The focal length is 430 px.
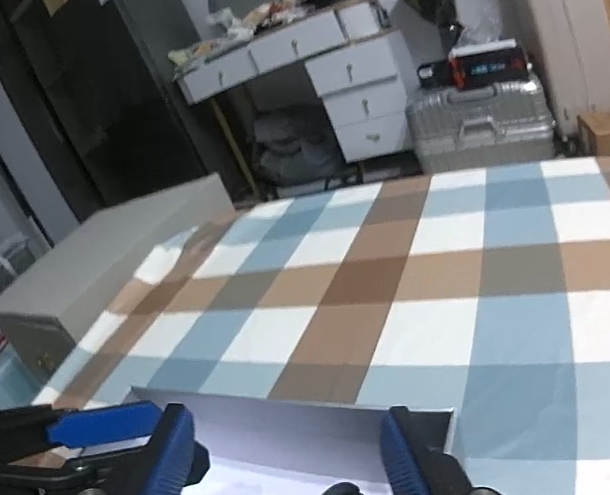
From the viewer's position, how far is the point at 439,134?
4.307 ft

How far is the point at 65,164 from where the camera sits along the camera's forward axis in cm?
245.3

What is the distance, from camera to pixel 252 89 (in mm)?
2167

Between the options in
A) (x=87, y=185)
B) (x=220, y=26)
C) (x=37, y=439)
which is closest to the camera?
(x=37, y=439)

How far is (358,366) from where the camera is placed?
0.265 meters

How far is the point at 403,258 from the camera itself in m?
0.353

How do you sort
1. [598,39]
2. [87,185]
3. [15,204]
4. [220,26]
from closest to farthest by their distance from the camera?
[598,39] → [220,26] → [87,185] → [15,204]

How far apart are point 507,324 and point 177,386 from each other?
24.5 centimetres

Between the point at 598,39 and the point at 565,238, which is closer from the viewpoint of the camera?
the point at 565,238

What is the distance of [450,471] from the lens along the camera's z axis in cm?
8.1

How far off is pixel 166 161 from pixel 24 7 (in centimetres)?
139.1

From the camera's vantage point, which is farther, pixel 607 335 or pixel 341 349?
pixel 341 349

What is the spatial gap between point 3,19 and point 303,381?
9.659ft

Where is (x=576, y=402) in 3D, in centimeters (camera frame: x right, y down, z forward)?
(14.0, 7.3, 17.6)

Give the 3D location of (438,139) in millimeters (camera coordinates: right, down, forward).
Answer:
(432, -359, 1321)

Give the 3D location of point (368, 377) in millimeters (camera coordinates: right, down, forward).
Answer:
(40, 79, 252)

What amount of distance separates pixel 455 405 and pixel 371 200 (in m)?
0.305

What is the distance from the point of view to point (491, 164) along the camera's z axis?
1.273 meters

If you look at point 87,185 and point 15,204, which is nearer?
point 87,185

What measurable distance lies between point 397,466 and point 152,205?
67.6cm

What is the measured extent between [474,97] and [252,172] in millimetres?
1226

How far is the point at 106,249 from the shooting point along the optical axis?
583 millimetres

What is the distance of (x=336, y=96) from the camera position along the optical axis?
1.629 m
